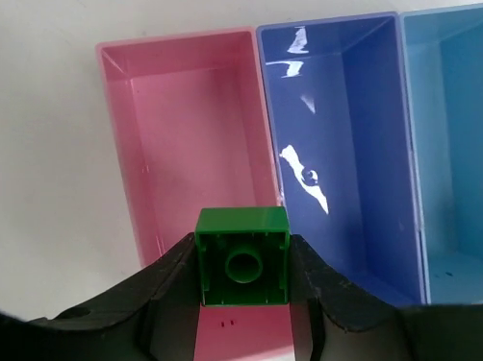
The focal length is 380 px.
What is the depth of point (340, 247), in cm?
27.2
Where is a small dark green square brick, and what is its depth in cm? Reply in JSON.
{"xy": [243, 241], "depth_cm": 13.4}
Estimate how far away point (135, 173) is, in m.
0.205
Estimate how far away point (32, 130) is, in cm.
23.2
